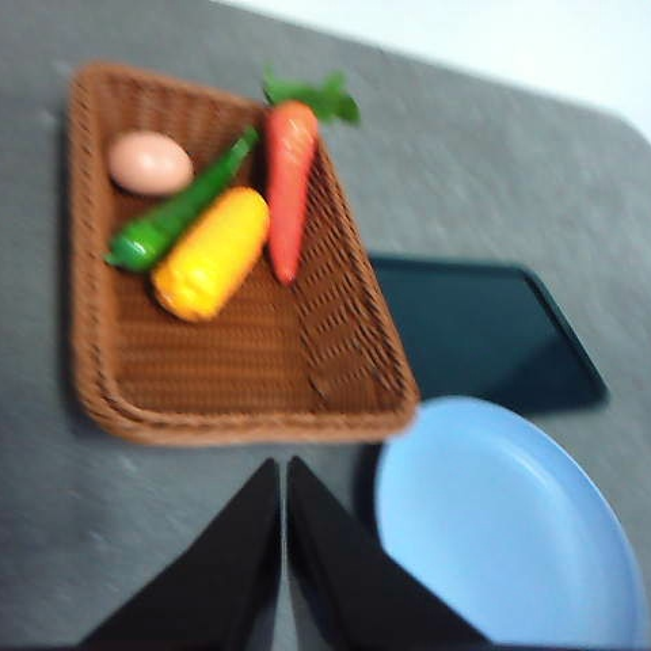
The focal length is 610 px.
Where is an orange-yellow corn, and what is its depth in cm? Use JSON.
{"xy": [208, 252], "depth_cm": 37.9}
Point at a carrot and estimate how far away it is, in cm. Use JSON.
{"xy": [289, 183], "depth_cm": 46.3}
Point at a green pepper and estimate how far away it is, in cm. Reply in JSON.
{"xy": [172, 219], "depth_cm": 40.7}
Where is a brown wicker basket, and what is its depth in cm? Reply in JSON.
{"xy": [164, 358], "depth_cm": 38.0}
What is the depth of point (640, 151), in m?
1.02
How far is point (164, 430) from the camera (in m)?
0.29
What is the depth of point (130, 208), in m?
0.44
